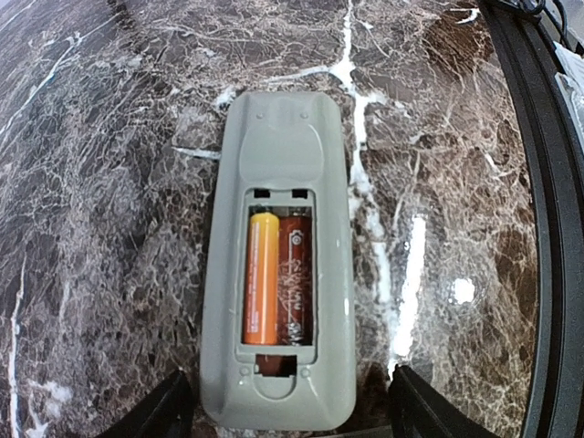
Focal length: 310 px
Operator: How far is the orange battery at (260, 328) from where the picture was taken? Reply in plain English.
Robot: The camera is separated from the orange battery at (260, 328) by 0.089 meters.
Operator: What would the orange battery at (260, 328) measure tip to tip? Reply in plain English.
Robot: The longest side of the orange battery at (260, 328) is approximately 0.042 meters.
